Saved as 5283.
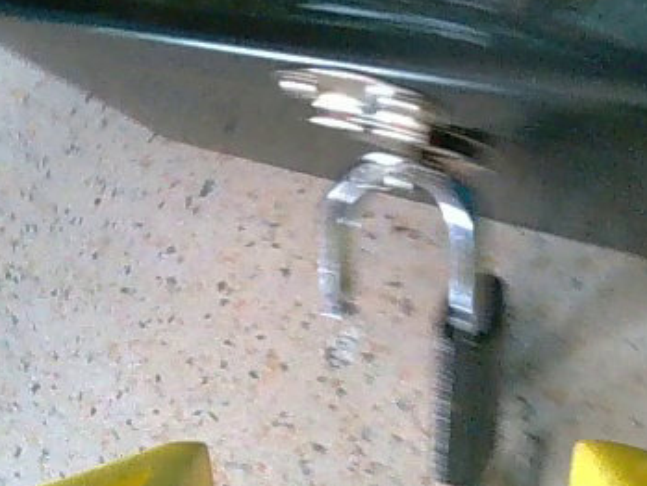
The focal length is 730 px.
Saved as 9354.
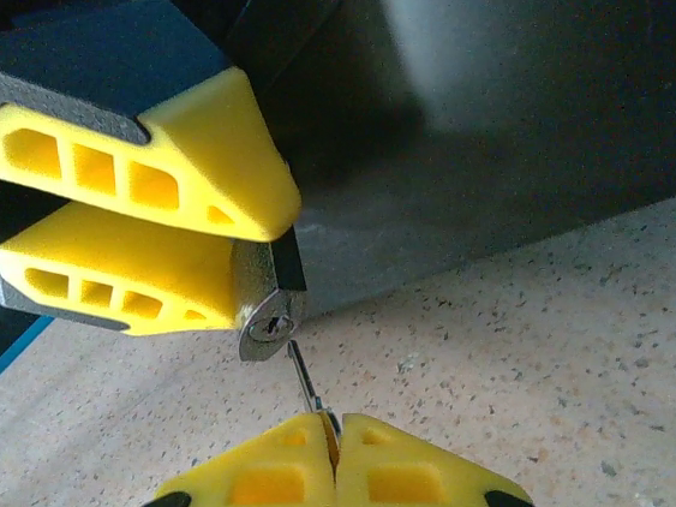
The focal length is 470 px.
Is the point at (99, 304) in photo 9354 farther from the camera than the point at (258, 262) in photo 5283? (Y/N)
N

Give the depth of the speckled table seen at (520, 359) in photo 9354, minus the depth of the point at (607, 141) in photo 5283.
0.083 meters

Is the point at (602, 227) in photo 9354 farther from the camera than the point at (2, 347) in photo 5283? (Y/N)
N

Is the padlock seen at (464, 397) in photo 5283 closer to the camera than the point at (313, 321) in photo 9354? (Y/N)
Y

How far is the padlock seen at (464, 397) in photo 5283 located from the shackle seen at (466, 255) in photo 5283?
0.027 meters

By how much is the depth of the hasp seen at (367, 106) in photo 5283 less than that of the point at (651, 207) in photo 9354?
0.085 meters

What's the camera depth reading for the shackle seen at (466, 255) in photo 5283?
0.115 meters

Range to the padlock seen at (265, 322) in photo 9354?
0.111 meters

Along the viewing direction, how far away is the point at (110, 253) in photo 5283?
0.220 meters

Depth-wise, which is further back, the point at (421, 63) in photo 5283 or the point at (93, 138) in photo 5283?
the point at (93, 138) in photo 5283

